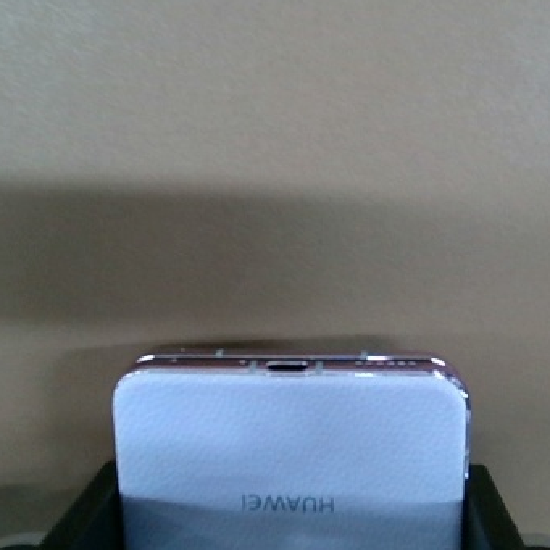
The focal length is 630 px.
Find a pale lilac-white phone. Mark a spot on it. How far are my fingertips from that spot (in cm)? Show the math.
Where the fingertips would meet: pixel (294, 486), depth ≈ 16.4 cm
Pale lilac-white phone: pixel (291, 484), depth ≈ 12.8 cm
Ahead = object depth - fingertip depth = 12.8 - 16.4 = -3.6 cm
Right of the fingertips ≈ 0.2 cm
Down from the fingertips ≈ -1.4 cm
Total distance = √(ahead² + right² + down²) = √((-3.6)² + 0.2² + (-1.4)²) = 3.9 cm
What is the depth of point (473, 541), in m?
0.13
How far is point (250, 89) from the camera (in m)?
0.14
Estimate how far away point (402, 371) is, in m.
0.13
